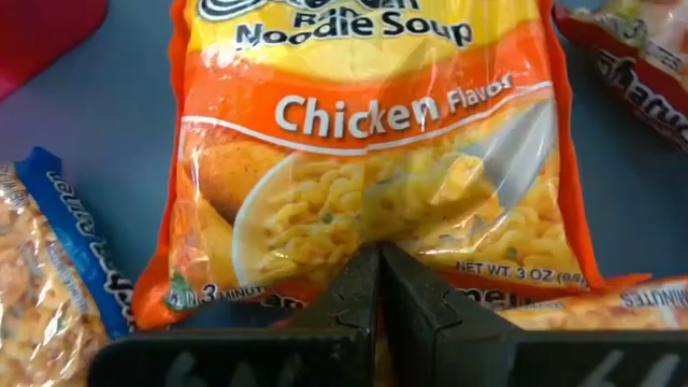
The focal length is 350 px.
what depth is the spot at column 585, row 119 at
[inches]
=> 5.2 inches.
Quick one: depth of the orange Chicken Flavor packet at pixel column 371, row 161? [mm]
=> 97 millimeters.
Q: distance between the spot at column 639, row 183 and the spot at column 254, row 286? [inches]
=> 5.4 inches.
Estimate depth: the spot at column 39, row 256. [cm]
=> 11.0 centimeters.
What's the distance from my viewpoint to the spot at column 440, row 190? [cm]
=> 9.7 centimeters.
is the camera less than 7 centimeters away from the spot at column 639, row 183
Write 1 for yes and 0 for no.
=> 0
